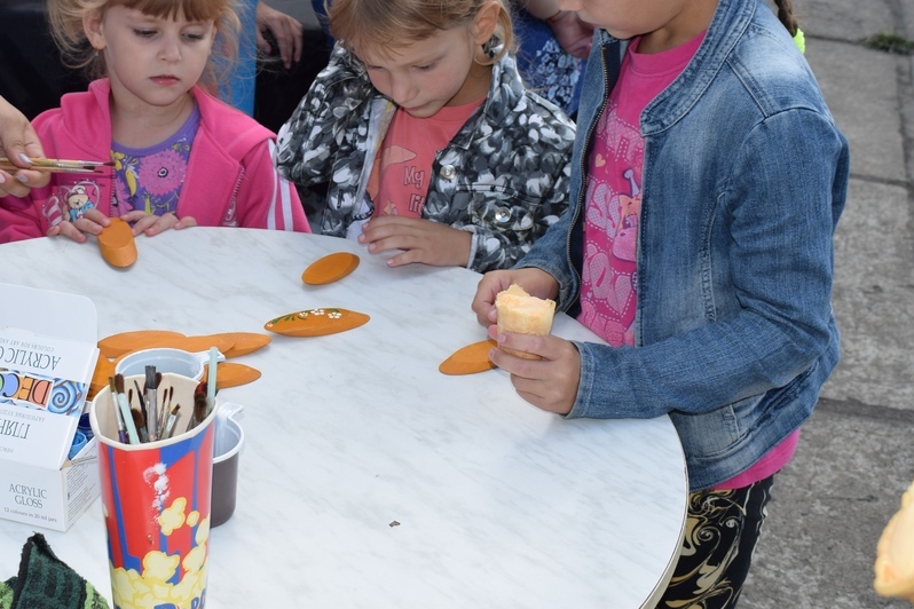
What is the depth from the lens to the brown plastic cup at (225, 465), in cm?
128.6
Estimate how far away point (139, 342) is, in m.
1.60
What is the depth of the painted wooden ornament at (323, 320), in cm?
167.9
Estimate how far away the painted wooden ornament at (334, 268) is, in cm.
183.3
